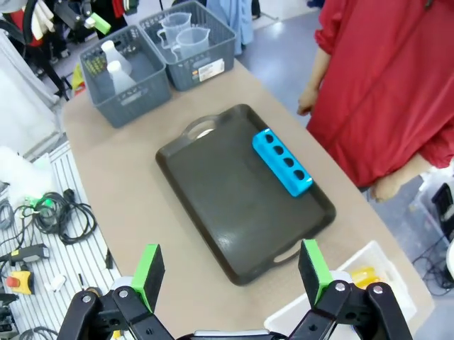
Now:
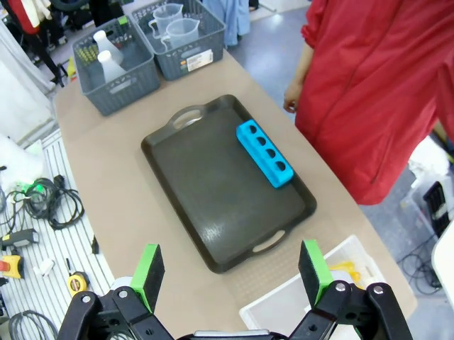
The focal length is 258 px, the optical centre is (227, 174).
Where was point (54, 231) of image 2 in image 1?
[65, 246]
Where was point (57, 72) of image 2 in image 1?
[61, 85]
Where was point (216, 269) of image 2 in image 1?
[238, 281]
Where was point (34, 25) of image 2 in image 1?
[37, 38]
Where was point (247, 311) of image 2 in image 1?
[271, 322]
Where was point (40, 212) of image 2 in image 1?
[50, 227]
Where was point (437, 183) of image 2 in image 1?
[444, 184]
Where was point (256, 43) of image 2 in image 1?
[260, 52]
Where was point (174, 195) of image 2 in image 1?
[192, 207]
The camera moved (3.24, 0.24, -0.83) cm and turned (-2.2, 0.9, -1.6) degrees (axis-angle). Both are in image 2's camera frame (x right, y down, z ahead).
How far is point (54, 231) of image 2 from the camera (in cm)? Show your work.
In image 1: (65, 246)
Lens distortion: too large to triangulate
Depth ≈ 71.7 cm
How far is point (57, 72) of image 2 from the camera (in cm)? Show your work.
In image 1: (61, 85)
Lens distortion: too large to triangulate
Depth ≈ 179.4 cm
